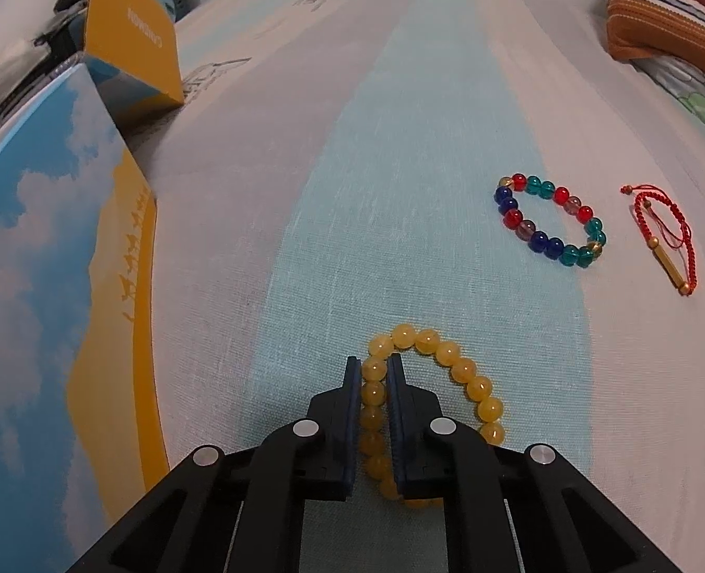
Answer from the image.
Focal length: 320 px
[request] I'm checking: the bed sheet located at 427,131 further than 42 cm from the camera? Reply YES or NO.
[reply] NO.
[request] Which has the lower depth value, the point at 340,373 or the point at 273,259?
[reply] The point at 340,373 is the nearer one.
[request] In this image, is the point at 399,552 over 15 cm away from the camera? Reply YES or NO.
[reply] NO.
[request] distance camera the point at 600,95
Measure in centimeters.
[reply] Depth: 26.4 cm.
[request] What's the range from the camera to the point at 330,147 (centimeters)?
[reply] 19.6 cm from the camera.
